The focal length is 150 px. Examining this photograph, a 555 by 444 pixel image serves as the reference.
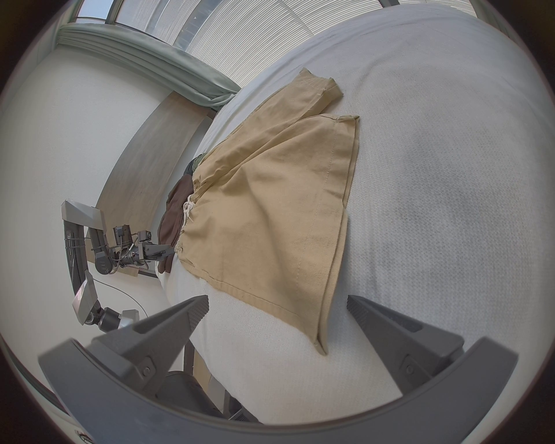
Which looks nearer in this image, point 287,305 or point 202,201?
point 287,305

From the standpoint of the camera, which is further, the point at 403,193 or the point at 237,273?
the point at 237,273

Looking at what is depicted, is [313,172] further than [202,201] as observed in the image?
No

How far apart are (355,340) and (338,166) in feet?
0.464

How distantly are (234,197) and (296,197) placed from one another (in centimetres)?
13.6

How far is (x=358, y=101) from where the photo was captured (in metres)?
0.137

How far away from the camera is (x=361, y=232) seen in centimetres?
10.3

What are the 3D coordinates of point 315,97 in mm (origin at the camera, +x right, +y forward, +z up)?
(55, 173, 181)

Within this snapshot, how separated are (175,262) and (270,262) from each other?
44.9 centimetres

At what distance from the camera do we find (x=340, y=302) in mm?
96

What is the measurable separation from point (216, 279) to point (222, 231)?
7.6 cm

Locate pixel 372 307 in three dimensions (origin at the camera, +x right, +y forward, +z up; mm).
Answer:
(50, 64, -44)

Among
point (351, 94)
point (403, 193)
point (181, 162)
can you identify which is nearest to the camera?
point (403, 193)

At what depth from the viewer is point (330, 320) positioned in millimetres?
95

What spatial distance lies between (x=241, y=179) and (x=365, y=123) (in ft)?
0.557

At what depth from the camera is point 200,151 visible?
2.595 feet

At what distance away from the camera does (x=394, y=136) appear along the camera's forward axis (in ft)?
0.326

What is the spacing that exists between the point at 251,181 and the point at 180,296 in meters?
0.365

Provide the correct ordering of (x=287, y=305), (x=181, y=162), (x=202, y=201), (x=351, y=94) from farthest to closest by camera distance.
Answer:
(x=181, y=162) → (x=202, y=201) → (x=351, y=94) → (x=287, y=305)

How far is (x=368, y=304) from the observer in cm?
6.7

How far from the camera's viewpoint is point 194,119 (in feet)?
3.322

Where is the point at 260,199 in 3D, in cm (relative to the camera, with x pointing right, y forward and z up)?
(-1.6, 14.0, 2.3)

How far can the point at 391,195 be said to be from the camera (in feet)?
0.305
